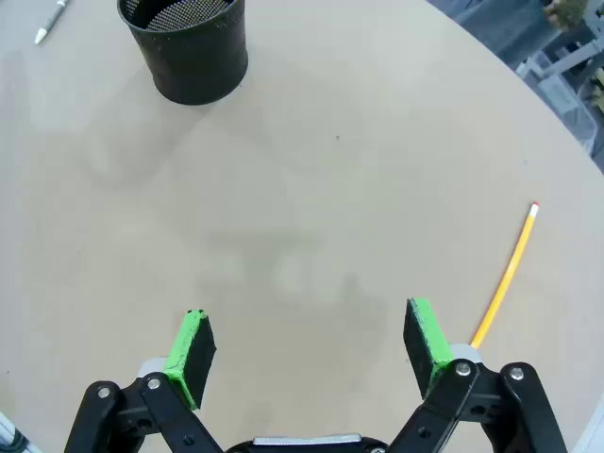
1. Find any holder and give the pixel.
(x=187, y=52)
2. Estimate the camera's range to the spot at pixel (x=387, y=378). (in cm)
about 24.9 centimetres
